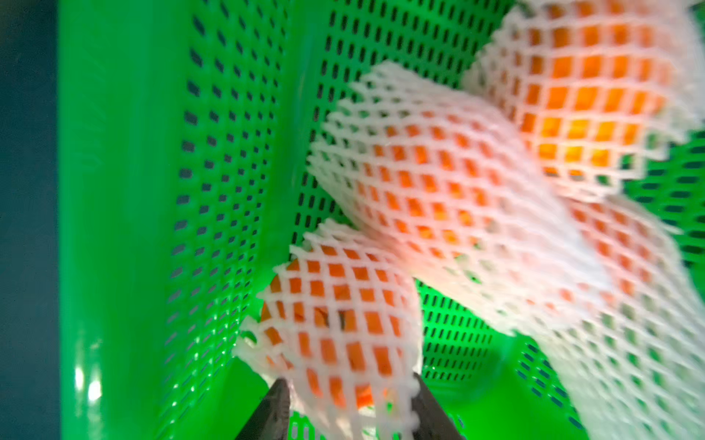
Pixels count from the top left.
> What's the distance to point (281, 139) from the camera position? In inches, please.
It's about 5.4 inches away.
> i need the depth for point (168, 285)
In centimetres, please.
The camera is 7.7 centimetres from point (168, 285).
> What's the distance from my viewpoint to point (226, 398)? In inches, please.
About 5.7 inches.
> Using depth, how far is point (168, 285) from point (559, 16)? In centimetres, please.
16.3 centimetres or so.
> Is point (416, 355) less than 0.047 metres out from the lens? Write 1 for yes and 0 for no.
0
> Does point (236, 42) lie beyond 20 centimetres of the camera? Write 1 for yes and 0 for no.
0
